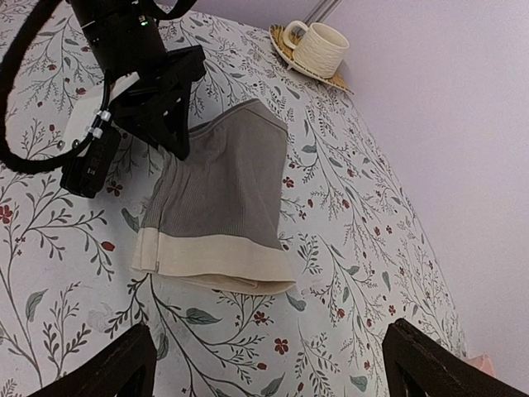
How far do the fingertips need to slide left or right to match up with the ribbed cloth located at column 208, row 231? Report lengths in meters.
Left 0.051 meters
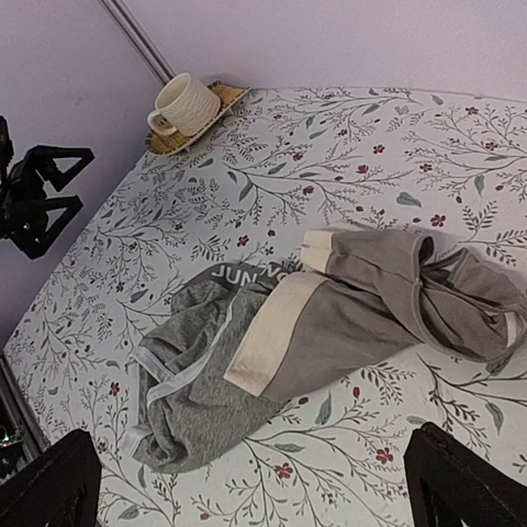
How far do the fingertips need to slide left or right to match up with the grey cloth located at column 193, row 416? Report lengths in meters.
Left 0.052 meters
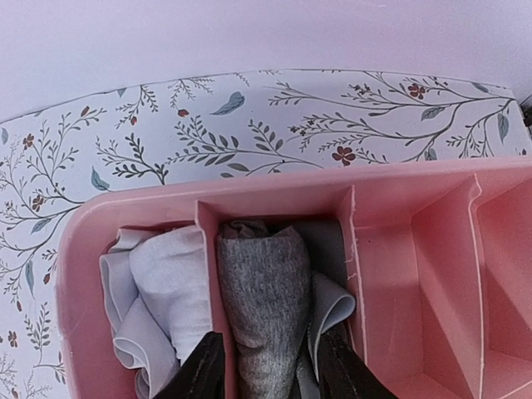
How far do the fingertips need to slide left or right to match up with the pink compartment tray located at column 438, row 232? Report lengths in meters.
Right 0.092 meters
